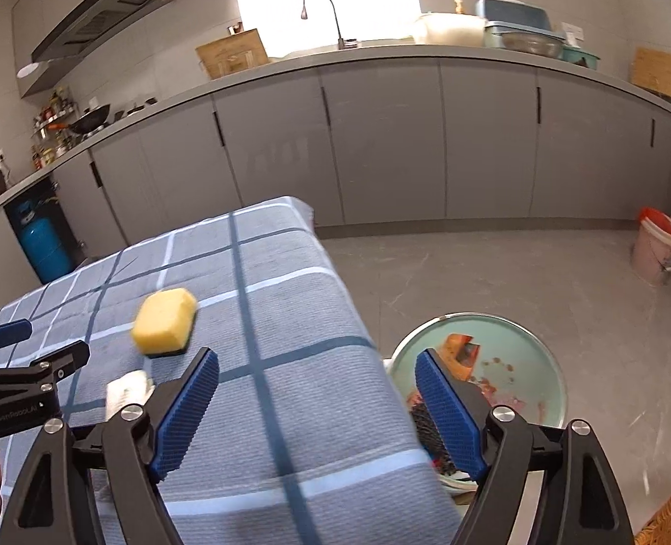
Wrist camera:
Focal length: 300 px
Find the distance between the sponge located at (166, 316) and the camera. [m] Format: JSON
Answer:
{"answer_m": 0.239}
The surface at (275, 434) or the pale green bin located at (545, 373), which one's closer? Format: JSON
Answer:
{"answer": "surface at (275, 434)"}
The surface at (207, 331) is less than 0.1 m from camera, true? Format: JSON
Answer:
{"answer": false}
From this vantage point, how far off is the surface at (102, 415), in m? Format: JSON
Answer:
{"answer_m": 0.182}
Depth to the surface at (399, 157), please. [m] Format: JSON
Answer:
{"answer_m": 1.053}
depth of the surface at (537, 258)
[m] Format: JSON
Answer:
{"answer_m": 1.010}
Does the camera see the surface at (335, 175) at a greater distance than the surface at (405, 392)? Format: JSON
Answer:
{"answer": true}
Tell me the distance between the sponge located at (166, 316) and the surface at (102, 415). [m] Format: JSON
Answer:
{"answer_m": 0.114}
